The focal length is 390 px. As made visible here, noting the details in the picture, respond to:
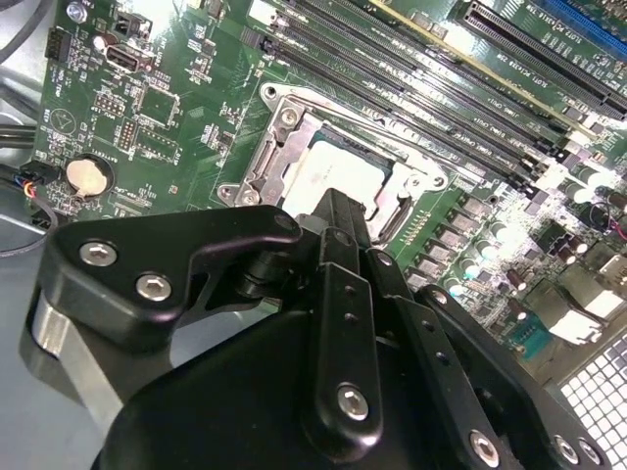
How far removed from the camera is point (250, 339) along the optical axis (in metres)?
0.08

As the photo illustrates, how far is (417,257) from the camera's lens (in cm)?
22.3

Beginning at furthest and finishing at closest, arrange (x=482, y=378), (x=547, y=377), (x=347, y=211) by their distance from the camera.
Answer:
(x=547, y=377) → (x=347, y=211) → (x=482, y=378)

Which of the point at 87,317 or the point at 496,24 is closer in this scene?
the point at 87,317

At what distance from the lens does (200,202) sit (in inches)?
8.24

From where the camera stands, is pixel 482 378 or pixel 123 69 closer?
pixel 482 378

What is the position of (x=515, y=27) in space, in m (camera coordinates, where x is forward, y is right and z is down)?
(0.160, 0.085, -0.085)

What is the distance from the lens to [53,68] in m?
0.18

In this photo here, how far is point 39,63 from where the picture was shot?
0.19 m

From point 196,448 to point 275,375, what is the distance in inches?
0.81

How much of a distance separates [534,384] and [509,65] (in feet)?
0.46

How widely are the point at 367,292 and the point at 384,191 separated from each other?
106 millimetres

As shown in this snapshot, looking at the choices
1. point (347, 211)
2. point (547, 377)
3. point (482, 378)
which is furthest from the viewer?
point (547, 377)

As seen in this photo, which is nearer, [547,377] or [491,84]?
[491,84]

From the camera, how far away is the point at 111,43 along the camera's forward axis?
0.16 meters

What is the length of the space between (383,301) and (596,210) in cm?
16.0

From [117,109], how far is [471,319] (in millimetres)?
181

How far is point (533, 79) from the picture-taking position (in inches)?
6.95

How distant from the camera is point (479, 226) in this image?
0.21 m

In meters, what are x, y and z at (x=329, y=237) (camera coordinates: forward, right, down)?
(0.121, 0.005, 0.002)

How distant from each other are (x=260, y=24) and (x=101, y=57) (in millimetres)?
79

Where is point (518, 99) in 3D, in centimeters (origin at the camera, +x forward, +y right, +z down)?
(18.1, 9.7, -6.2)

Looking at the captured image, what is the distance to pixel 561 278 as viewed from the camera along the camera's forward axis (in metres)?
0.23
